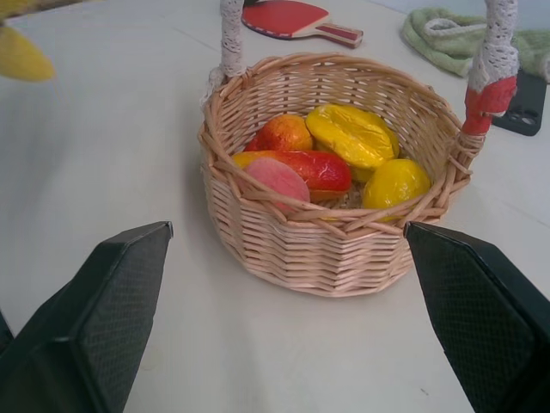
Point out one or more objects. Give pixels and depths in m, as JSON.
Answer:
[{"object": "basket", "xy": [318, 249], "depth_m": 0.222}]

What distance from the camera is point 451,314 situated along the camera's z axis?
0.251 feet

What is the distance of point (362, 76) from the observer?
0.33 m

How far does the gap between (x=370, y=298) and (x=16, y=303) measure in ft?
0.88

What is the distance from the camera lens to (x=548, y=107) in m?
0.47

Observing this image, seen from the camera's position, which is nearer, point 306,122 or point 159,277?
point 159,277

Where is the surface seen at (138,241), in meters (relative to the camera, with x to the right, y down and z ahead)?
(-0.030, 0.009, 0.078)

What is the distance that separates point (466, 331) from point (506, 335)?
0.01 metres

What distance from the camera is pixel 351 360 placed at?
0.23m

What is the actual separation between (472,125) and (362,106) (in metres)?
0.15

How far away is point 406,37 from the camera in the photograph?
57.7 centimetres

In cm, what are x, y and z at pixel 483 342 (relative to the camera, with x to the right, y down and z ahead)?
(4.2, 2.7, 6.6)

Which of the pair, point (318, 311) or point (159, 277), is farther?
point (318, 311)

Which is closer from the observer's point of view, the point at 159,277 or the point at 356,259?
the point at 159,277

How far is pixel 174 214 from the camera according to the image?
0.31m

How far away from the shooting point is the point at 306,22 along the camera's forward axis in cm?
60.2

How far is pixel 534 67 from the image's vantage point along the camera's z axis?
1.669 feet
